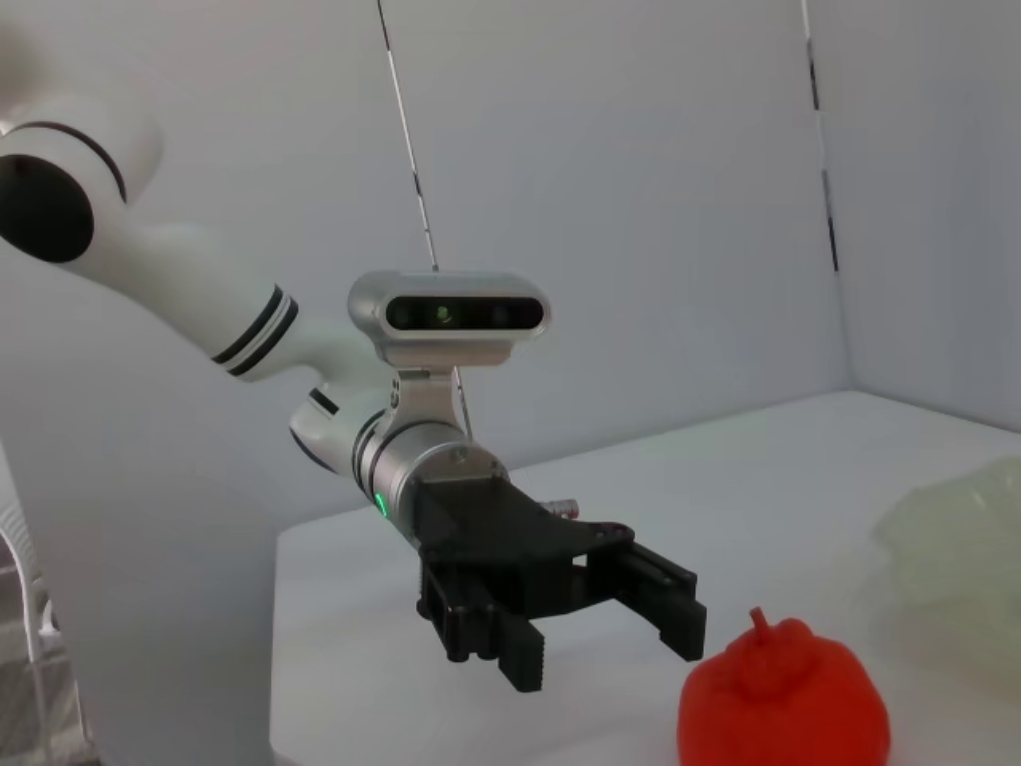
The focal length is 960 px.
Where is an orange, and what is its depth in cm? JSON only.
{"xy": [780, 712], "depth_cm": 38.5}
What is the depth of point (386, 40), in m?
0.85
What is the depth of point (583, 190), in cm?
91.5
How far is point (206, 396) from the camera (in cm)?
86.1
